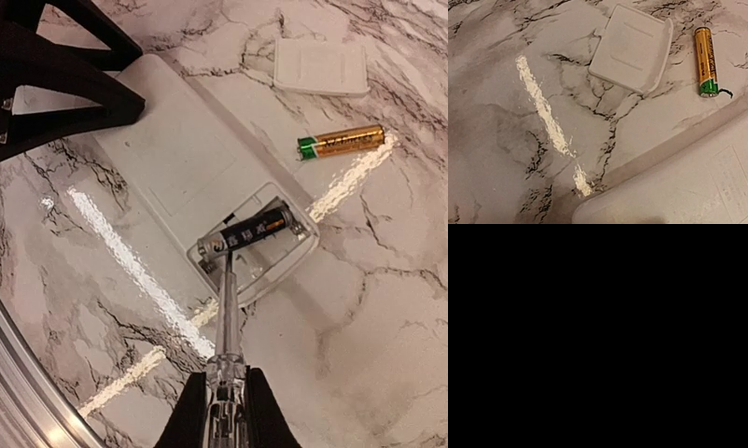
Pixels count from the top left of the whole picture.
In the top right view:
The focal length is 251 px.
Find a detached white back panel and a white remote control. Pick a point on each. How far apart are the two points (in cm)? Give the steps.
Detached white back panel: at (631, 48), depth ≈ 13.2 cm
White remote control: at (696, 200), depth ≈ 10.2 cm
Offset across the image ≈ 7.8 cm
Depth offset = 13.2 - 10.2 = 3.0 cm
Straight-line distance = √(offset across the image² + depth offset²) = √(7.8² + 3.0²) = 8.4 cm
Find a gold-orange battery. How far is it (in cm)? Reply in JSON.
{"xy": [705, 61], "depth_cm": 13.4}
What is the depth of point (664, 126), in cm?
12.7
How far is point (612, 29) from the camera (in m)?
0.13
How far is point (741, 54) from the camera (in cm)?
15.4
